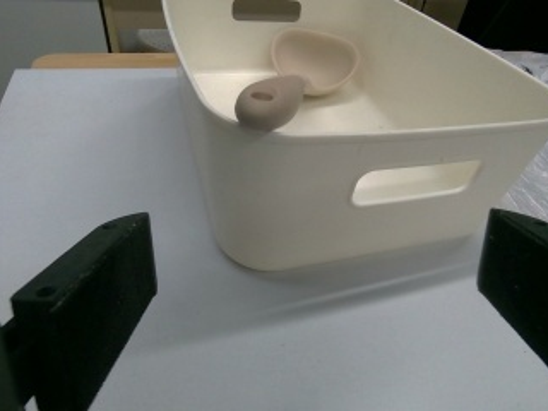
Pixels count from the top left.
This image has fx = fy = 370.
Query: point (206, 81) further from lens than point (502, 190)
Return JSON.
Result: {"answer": true}
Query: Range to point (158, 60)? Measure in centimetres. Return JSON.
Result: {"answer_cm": 45.0}
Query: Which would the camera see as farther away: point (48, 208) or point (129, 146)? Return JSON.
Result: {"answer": "point (129, 146)"}
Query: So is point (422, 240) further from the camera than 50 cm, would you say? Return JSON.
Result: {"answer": false}
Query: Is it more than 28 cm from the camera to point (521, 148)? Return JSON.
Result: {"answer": false}
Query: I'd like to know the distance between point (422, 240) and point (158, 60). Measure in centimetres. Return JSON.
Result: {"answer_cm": 37.8}
